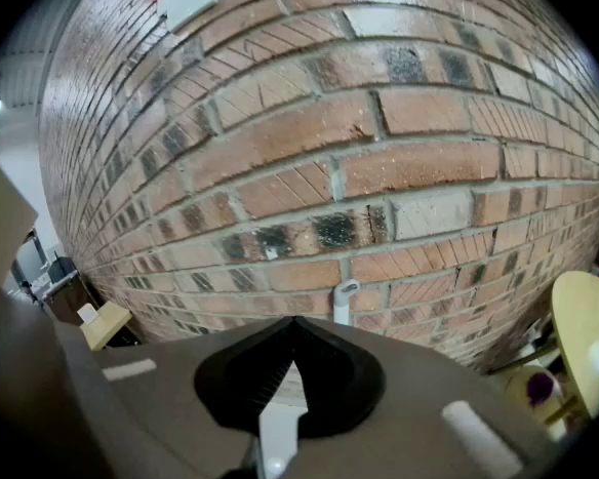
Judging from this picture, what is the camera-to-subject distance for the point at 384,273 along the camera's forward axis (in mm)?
198

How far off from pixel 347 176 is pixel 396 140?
67 millimetres

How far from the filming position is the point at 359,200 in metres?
0.165

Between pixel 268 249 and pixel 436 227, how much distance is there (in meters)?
0.223

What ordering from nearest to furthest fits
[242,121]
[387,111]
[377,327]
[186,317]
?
[387,111], [242,121], [377,327], [186,317]

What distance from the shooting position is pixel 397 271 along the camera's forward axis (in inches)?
7.62

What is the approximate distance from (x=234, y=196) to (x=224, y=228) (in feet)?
0.168

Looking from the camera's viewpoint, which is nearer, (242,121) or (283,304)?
(242,121)

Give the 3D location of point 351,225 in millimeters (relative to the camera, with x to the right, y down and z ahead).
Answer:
(61, -17, 178)

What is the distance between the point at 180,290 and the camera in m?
0.301

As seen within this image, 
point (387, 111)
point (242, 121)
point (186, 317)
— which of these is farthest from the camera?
point (186, 317)

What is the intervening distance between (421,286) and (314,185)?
0.714 ft

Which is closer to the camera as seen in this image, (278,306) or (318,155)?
(318,155)

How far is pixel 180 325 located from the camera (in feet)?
1.303

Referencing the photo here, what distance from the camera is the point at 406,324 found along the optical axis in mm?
235

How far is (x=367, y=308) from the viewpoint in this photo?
229 millimetres

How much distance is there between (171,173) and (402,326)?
0.471 meters

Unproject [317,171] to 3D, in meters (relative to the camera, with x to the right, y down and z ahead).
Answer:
(0.020, -0.073, 0.160)

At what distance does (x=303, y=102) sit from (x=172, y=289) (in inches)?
17.72

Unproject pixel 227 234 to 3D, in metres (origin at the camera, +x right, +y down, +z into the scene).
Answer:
(-0.105, -0.008, 0.212)

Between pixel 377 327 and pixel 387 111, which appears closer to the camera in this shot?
pixel 387 111

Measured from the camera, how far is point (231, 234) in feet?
0.690

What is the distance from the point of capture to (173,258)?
258mm
